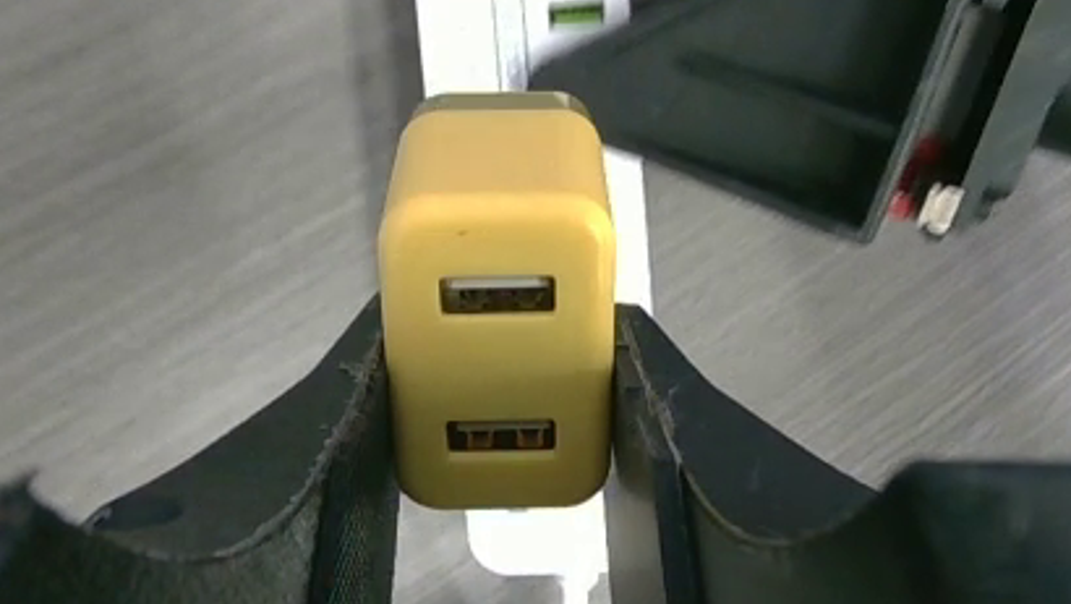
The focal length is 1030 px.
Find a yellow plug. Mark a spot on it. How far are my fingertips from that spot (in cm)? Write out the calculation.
Where the fingertips would meet: at (512, 322), depth ≈ 14.9 cm
Yellow plug: at (495, 249), depth ≈ 11.1 cm
Forward = object depth - fingertip depth = 11.1 - 14.9 = -3.8 cm
Right of the fingertips ≈ -0.1 cm
Down from the fingertips ≈ -1.3 cm
Distance = √(forward² + right² + down²) = √((-3.8)² + (-0.1)² + (-1.3)²) = 4.0 cm
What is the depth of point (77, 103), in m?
0.24
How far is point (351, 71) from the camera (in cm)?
25.8
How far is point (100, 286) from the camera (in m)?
0.24
